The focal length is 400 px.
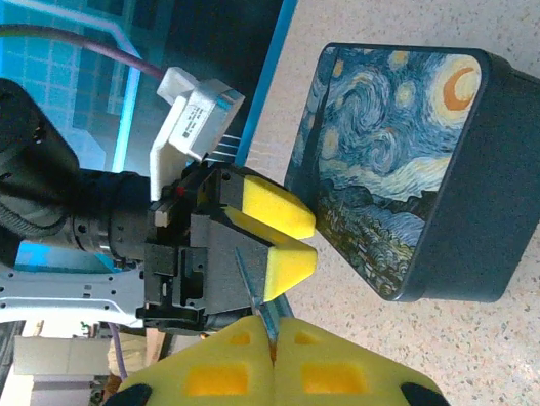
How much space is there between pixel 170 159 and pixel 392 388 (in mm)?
202

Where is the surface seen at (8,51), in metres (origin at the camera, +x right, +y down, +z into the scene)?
(-0.411, -0.238, 0.616)

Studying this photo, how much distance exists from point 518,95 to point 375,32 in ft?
0.788

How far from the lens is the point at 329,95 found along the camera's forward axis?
29.3 cm

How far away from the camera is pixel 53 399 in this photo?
540.3cm

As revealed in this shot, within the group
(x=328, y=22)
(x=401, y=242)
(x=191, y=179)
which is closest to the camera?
(x=401, y=242)

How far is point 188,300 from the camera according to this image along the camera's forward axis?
23.6 centimetres

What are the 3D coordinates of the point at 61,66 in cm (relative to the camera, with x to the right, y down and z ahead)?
(-34.2, -22.5, 64.6)

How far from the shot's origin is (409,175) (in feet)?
0.666

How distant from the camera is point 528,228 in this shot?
0.213 metres

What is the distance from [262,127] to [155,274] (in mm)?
456

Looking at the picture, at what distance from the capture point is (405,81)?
21.5 centimetres

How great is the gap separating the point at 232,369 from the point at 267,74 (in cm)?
67.3

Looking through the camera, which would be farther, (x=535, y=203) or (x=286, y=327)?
(x=535, y=203)

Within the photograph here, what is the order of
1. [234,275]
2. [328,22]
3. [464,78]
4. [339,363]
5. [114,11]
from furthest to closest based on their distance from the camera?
[114,11], [328,22], [234,275], [464,78], [339,363]

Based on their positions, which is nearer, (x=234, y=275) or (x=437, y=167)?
(x=437, y=167)

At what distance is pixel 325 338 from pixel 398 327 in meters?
0.245

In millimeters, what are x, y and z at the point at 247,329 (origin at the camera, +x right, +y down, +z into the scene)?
(-5, 26, 84)

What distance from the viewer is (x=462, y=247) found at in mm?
199

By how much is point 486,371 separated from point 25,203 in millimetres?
274

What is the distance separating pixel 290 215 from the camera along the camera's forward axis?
0.951 ft

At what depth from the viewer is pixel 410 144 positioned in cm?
20.5
